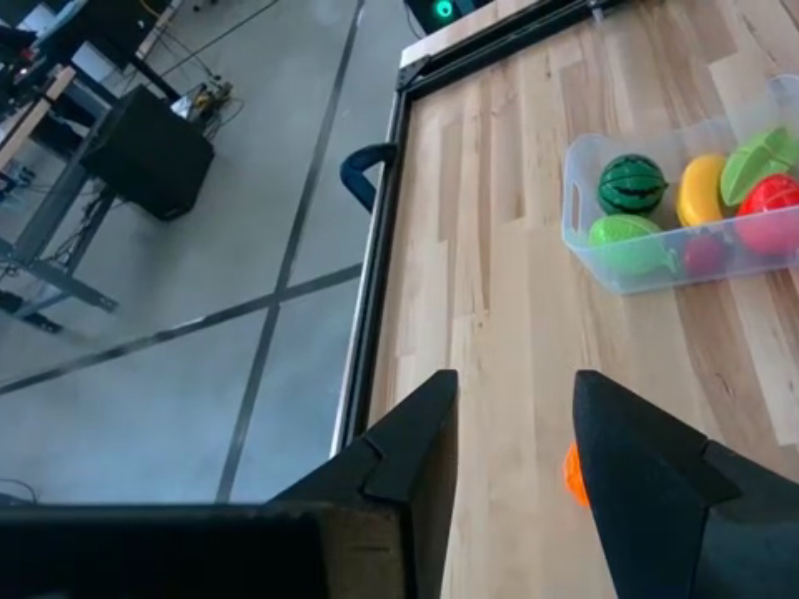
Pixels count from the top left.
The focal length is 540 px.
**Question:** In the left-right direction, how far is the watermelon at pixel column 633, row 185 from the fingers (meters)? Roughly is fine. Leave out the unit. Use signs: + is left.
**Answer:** -0.13

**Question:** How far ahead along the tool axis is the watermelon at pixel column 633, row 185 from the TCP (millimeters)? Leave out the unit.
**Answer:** 396

